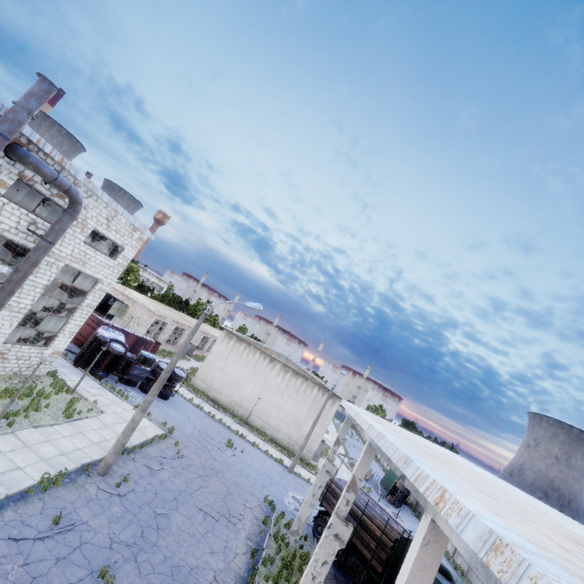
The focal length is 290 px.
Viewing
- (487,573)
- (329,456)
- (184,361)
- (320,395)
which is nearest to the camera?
(487,573)

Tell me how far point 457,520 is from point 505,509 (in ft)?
6.98

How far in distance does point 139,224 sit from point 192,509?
55.4 ft

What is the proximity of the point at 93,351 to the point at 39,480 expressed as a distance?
13.2m

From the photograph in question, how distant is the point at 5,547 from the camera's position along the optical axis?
8469mm

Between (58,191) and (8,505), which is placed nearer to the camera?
(8,505)

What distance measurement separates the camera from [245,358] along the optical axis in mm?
35312

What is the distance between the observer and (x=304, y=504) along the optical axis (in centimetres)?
1652

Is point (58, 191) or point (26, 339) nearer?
point (58, 191)

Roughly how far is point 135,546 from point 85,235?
15.1m

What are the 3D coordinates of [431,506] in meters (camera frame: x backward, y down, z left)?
(-4.88, 3.59, -2.32)

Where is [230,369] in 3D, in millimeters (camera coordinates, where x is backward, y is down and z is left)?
(-35094, 9267, 7403)

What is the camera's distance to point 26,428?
13.2 m

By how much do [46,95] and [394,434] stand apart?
17529 mm

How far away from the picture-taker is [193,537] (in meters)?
12.9

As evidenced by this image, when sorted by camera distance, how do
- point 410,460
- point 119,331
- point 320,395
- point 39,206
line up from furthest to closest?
1. point 39,206
2. point 320,395
3. point 119,331
4. point 410,460

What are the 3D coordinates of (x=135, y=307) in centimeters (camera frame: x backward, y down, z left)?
(-3938, 203, 2110)

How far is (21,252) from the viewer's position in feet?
69.2

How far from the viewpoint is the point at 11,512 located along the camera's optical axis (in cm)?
950

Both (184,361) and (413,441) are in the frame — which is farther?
(184,361)

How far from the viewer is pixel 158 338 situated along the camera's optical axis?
140 ft

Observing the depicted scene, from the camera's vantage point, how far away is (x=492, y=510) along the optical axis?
4.12 meters

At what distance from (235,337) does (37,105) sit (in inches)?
1112
